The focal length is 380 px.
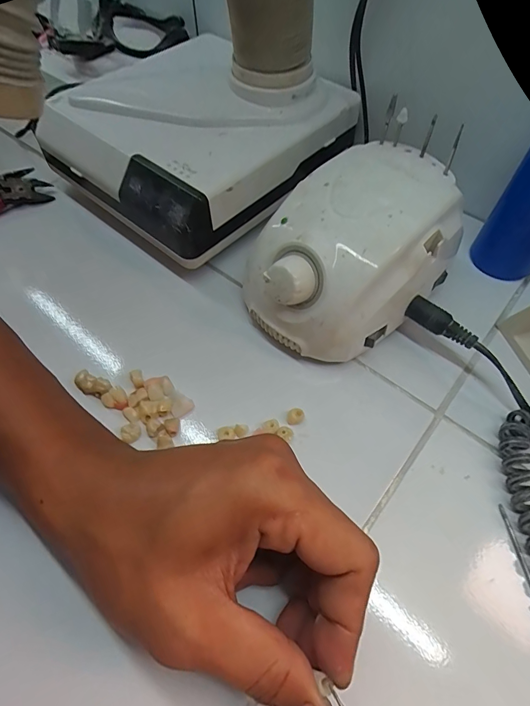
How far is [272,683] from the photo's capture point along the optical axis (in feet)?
0.45

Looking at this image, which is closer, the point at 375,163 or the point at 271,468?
the point at 271,468

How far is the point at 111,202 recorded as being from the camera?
28.4 centimetres

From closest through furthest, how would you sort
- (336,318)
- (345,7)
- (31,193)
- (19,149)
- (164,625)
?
(164,625), (336,318), (345,7), (31,193), (19,149)

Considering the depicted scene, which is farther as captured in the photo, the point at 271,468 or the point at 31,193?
the point at 31,193

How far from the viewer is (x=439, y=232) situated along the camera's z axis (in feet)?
0.76

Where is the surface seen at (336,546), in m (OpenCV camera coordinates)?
(0.027, 0.072, 0.140)

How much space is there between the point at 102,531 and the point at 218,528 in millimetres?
46

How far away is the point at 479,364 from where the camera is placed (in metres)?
0.26

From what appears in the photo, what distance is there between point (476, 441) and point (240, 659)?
18.0cm

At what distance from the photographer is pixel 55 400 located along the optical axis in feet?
0.66

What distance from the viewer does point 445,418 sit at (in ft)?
0.79

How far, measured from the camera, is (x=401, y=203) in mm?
225

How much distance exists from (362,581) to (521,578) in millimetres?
113

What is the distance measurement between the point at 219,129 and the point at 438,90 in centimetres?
22.9

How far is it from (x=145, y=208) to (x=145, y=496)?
20.2 cm

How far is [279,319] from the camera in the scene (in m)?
0.25

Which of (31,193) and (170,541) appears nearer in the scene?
(170,541)

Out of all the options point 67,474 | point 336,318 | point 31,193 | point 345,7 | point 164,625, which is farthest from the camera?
point 31,193

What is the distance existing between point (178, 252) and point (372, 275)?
0.456ft

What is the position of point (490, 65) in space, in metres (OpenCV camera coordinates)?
(0.210, -0.268, 0.354)

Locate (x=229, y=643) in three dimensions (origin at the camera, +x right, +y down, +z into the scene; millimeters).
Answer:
(-13, 105, 136)

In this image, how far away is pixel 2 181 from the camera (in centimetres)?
33.0
